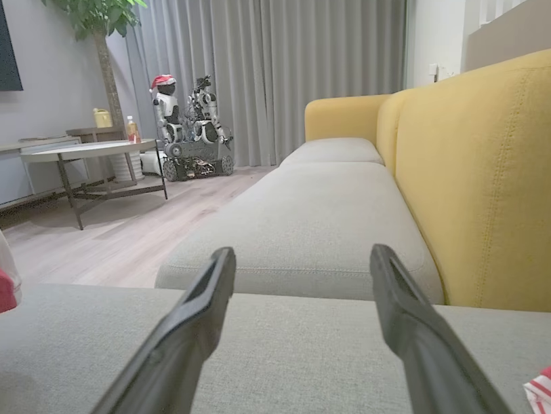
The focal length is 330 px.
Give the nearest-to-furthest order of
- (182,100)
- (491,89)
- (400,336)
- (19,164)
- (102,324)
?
(400,336), (102,324), (491,89), (19,164), (182,100)

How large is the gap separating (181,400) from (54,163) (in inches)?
118.38

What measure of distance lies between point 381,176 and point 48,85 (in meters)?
2.94

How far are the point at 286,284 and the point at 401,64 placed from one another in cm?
337.4

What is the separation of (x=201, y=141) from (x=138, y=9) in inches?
63.37

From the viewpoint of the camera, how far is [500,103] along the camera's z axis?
455mm

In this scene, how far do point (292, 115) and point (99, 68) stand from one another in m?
1.96

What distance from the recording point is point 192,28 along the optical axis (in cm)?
372.2

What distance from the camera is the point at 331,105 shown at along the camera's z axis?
9.235 feet

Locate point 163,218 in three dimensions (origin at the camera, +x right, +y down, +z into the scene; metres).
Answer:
(-0.702, 0.079, 2.163)

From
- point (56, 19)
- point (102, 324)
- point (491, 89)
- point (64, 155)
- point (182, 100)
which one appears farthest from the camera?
point (182, 100)

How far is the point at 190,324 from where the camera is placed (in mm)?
79

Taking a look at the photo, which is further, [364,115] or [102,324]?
[364,115]

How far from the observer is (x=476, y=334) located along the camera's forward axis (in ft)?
1.07

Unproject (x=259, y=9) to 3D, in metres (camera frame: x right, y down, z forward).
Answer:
(-0.158, -1.987, 3.520)

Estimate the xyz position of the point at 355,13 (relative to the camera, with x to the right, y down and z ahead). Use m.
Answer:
(0.782, -1.875, 3.320)

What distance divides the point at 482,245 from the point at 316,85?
132.75 inches

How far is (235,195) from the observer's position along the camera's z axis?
2611 millimetres

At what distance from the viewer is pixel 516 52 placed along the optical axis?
104.0 cm

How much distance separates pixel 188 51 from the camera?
379.6 centimetres

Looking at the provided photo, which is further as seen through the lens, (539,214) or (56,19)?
(56,19)

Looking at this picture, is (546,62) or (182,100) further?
(182,100)

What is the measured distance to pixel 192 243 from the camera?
72.6 centimetres
